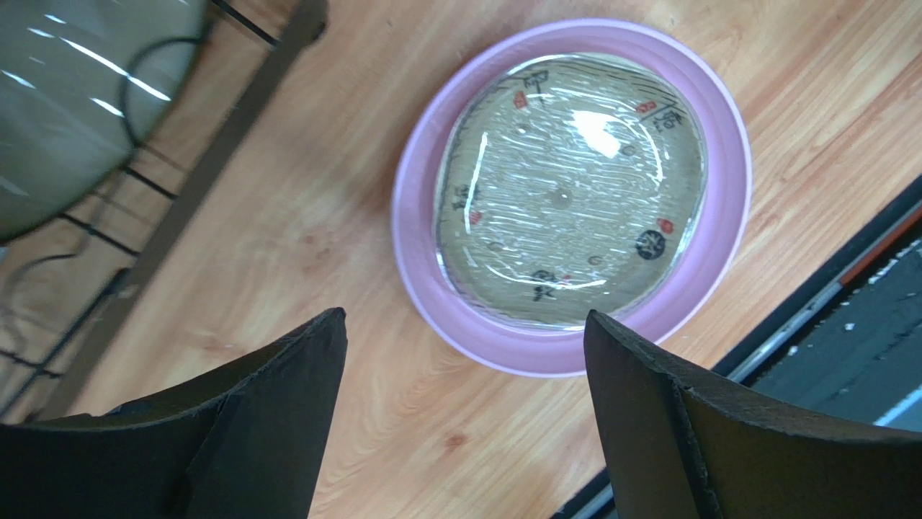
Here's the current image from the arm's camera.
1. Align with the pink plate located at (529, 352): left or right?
Right.
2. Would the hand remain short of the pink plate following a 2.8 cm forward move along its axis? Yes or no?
Yes.
